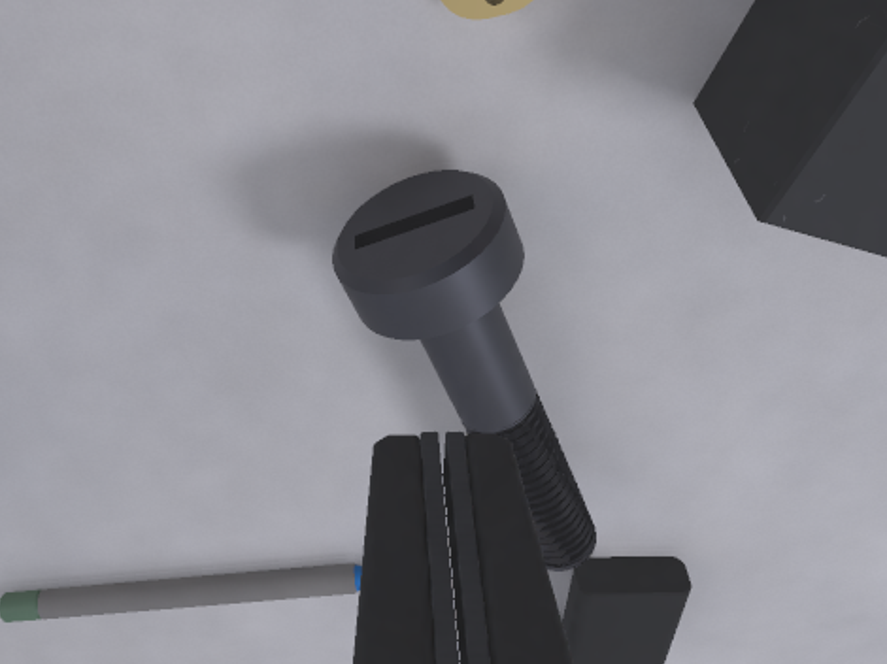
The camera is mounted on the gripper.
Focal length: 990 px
Measured from the fingertips, the plug seen at (625, 612) is 20 cm away.
Measured sideways from the fingers, the position of the pen seen at (180, 593) is 6 cm left.
Distance from the claw tips to the bolt seen at (440, 283) is estimated at 6 cm.
From the hand's current position, point (606, 248) is to the right.
Depth-wise, along the approach, the pen seen at (180, 593) lies in front of the fingers by 9 cm.
